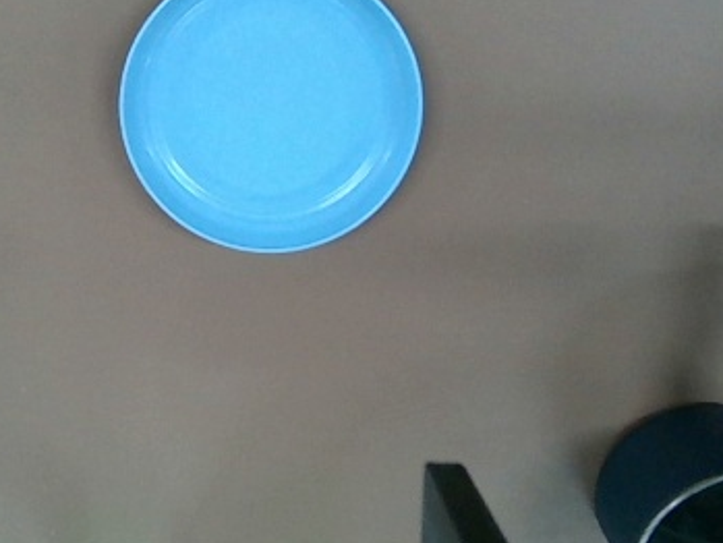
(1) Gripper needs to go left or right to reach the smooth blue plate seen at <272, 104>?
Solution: Right, as far as I can tell.
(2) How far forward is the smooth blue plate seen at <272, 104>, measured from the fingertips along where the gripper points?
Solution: Something like 0.389 meters.
